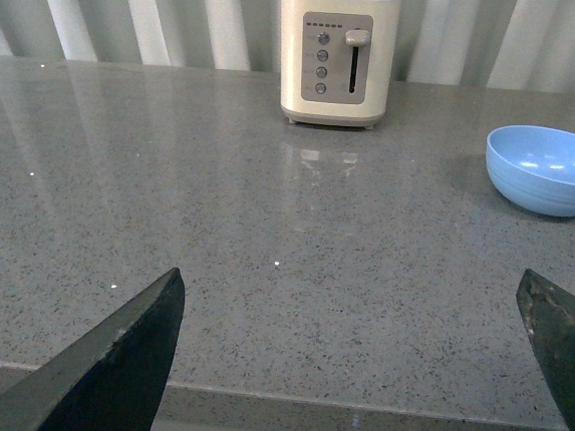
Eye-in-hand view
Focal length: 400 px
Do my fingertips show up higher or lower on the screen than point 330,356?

Higher.

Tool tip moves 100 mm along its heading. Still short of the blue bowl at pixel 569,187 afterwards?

Yes.

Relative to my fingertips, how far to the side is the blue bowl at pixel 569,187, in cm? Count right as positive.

21.7

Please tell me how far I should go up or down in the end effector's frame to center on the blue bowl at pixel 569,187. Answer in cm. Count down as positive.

9.5

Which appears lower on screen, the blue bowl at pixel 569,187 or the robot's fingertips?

The robot's fingertips.

